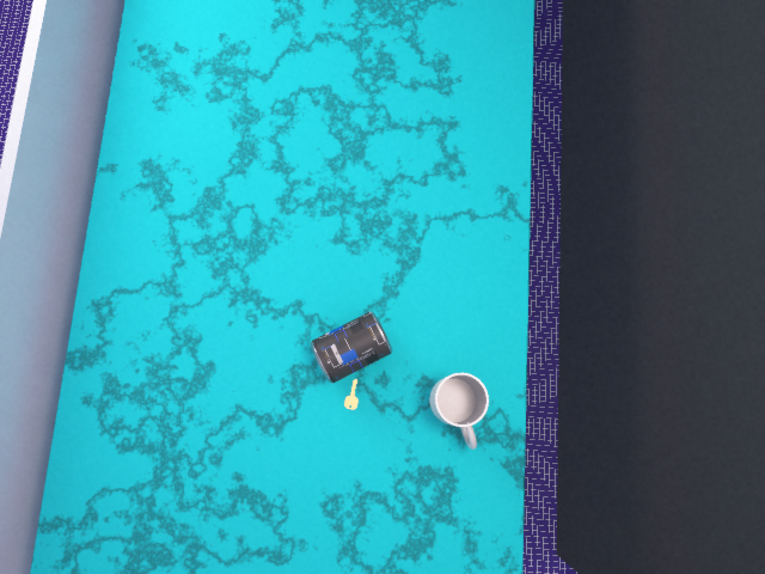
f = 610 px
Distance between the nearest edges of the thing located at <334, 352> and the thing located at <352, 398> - 0.02 metres
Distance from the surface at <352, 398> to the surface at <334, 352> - 0.10 metres
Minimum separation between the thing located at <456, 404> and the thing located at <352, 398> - 0.11 metres
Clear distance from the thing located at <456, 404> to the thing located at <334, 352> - 0.08 metres
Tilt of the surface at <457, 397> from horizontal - 0°
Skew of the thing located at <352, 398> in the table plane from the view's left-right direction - 79°
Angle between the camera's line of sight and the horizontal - 79°
